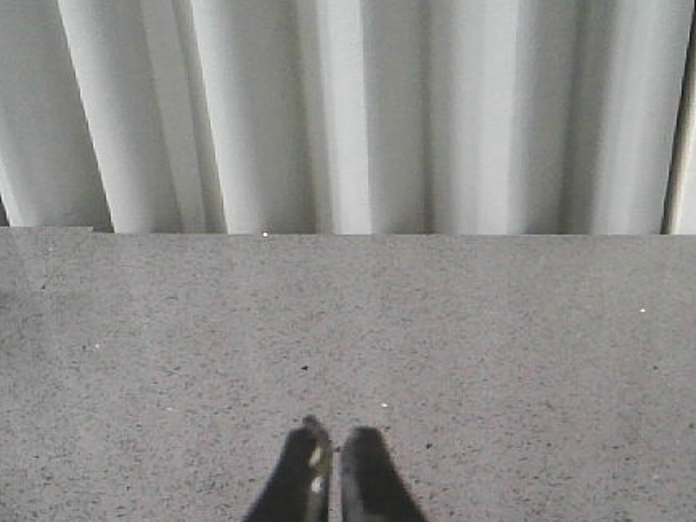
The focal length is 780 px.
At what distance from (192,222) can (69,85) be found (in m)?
0.177

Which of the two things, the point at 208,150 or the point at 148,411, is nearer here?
the point at 148,411

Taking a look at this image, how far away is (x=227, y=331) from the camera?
64.3cm

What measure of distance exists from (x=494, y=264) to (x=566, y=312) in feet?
0.302

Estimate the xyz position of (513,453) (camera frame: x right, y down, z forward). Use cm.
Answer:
(10.5, 12.3, 50.4)

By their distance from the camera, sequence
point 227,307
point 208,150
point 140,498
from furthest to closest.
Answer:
point 208,150, point 227,307, point 140,498

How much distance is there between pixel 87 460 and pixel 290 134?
0.361 meters

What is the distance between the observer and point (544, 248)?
2.362ft

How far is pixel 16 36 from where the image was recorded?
0.722 meters

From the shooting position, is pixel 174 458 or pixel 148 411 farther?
pixel 148 411

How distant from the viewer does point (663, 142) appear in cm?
68.7

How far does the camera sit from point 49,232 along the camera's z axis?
32.28 inches

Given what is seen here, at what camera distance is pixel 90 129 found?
76.8cm

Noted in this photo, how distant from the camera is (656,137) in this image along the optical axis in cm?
68.3

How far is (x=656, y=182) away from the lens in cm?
70.8

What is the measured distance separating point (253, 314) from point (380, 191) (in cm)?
17.7

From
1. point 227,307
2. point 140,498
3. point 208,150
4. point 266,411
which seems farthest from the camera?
point 208,150

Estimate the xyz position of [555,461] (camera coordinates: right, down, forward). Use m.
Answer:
(0.129, 0.126, 0.495)

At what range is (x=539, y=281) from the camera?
2.201ft

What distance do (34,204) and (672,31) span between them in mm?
623

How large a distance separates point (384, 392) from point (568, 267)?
22.4 centimetres

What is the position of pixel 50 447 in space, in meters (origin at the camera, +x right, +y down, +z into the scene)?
(-0.205, 0.129, 0.540)

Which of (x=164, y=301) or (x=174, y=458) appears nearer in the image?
(x=174, y=458)
